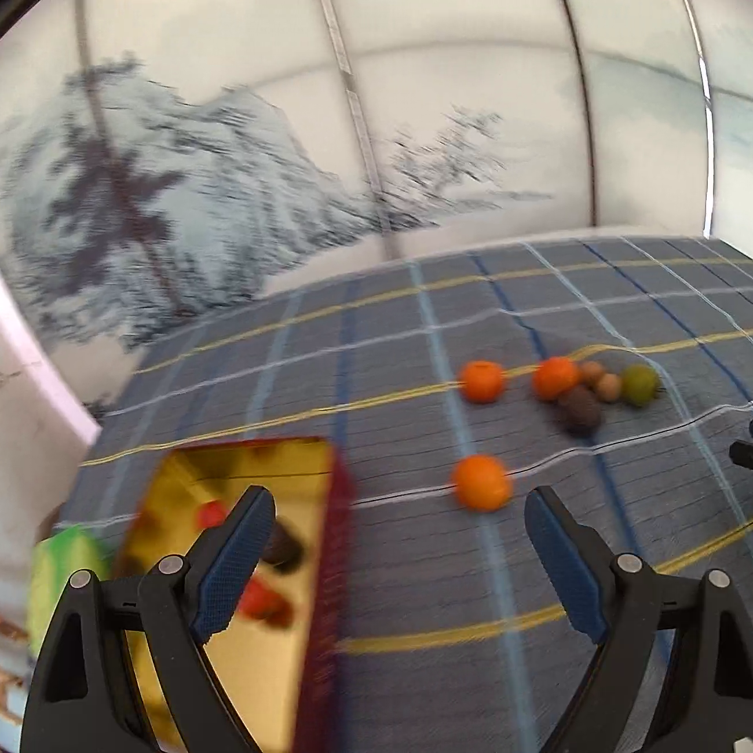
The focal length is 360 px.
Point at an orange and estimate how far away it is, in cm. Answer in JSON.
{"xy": [481, 479], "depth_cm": 22.4}
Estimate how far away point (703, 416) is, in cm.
23.8
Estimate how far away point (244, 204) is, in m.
0.592
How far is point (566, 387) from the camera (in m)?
0.274
